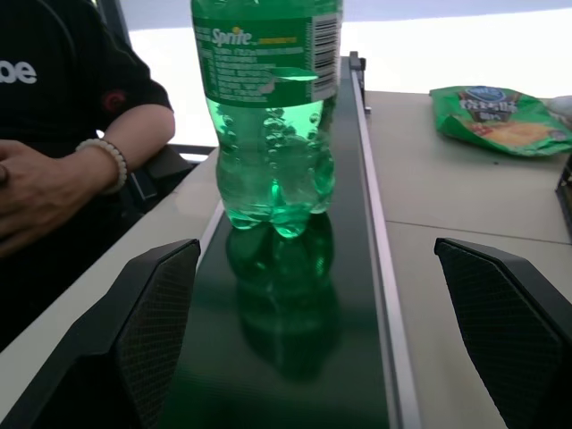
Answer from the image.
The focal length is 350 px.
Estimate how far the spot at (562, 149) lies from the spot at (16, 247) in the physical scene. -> Approximately 56.8 cm.
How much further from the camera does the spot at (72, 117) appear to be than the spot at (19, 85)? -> Approximately 7.3 cm.
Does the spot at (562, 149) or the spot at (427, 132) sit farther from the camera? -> The spot at (427, 132).
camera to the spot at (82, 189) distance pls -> Approximately 41.1 cm.
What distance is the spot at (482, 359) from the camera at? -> Approximately 7.9 cm.
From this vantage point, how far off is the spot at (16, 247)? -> Approximately 35.0 cm.
